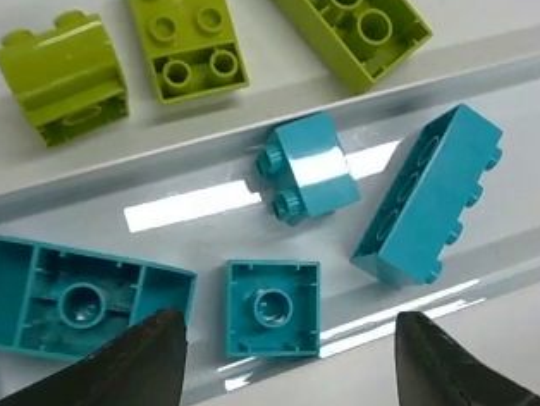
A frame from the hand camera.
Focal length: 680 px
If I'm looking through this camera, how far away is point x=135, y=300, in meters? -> 0.197 meters
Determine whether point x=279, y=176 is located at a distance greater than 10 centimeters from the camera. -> yes
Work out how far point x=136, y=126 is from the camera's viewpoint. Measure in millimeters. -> 247 millimeters
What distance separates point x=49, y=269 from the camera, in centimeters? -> 19.9 centimeters
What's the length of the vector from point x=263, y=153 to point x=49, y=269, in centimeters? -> 7.8 centimeters
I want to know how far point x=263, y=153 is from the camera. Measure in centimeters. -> 23.0 centimeters
